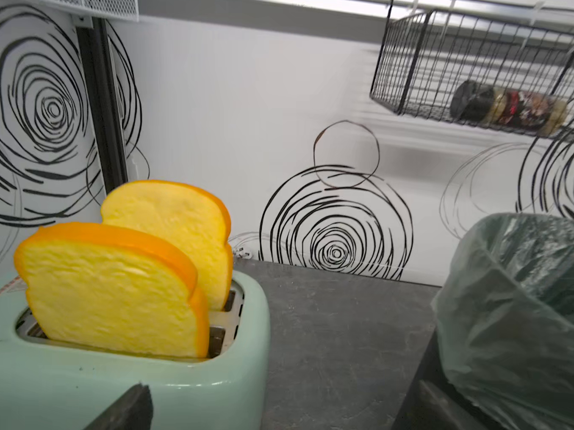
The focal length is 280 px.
Input: Where along the depth axis is point x=458, y=143, counting from the camera?
Output: 49.5 centimetres
Input: what is distance of point x=513, y=157 to the camera
Output: 50.3 centimetres
Input: How far are the mint toaster near x=95, y=394 and point x=458, y=143 from each other?
Output: 56.6 centimetres
Input: Please tell me the depth of the mint toaster near x=95, y=394 as seen from the camera.
Output: 15.9 centimetres
Input: what's the real distance point x=138, y=60 to point x=4, y=70
Output: 18.1 centimetres
Input: Need the farther of point x=180, y=241 and point x=4, y=70 from the camera.
Output: point x=4, y=70
Input: From the camera's point of view, is point x=138, y=60 more than 23 centimetres away?
Output: yes
